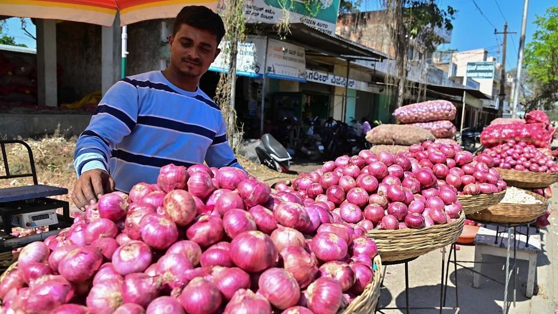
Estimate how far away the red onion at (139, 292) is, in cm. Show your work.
Endpoints: (122, 287), (163, 287)
Physical size ≈ 10.5 cm
Apparent size = 163 − 122 = 41 px
Focal length ≈ 380 px
Distance from the camera = focal length × physical size ÷ apparent size = 380 × 10.5 ÷ 41 = 97.3 cm
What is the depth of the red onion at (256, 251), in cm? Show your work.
Endpoints: (229, 252), (278, 252)
Physical size ≈ 14.4 cm
Apparent size = 278 − 229 = 49 px
Distance from the camera = focal length × physical size ÷ apparent size = 380 × 14.4 ÷ 49 = 111.7 cm
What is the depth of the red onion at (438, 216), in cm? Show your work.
Endpoints: (429, 216), (447, 216)
Physical size ≈ 11.0 cm
Apparent size = 447 − 429 = 18 px
Distance from the camera = focal length × physical size ÷ apparent size = 380 × 11.0 ÷ 18 = 232.2 cm
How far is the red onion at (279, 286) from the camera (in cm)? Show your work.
Endpoints: (263, 272), (296, 304)
Physical size ≈ 13.1 cm
Apparent size = √((296 − 263)² + (304 − 272)²) = 46 px
Distance from the camera = focal length × physical size ÷ apparent size = 380 × 13.1 ÷ 46 = 108.2 cm
